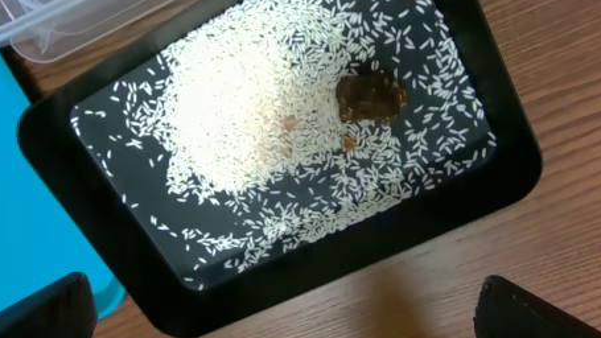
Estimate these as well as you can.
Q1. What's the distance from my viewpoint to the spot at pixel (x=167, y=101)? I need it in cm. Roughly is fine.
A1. around 28 centimetres

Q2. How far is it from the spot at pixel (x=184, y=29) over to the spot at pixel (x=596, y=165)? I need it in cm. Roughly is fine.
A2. around 28 centimetres

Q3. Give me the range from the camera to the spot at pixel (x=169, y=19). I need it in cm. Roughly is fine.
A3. around 25 centimetres

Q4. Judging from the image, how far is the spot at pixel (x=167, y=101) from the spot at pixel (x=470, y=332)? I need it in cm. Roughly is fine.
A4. around 28 centimetres

